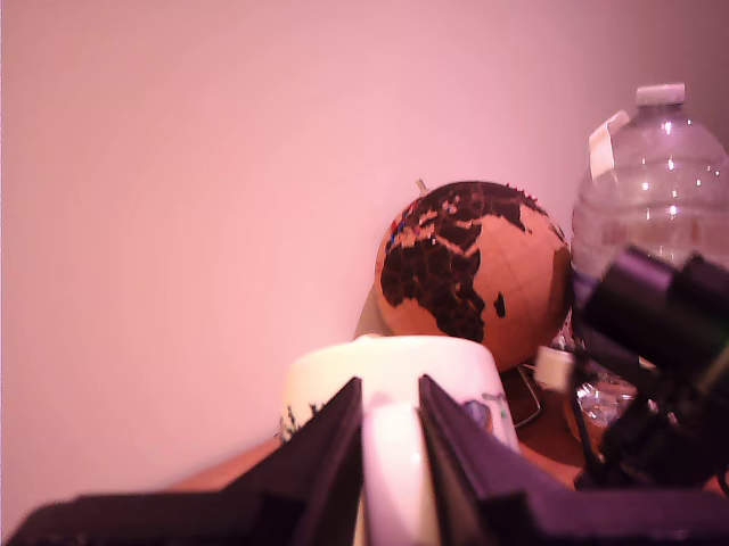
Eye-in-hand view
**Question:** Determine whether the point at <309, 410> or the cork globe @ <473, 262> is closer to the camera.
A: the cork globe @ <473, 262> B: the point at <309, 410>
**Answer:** B

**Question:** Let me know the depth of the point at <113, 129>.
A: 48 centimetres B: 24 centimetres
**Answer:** A

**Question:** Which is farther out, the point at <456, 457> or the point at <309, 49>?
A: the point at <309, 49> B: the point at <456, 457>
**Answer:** A

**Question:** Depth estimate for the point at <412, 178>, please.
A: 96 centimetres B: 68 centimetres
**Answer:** B

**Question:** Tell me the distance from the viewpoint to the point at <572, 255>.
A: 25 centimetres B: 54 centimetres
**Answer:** B

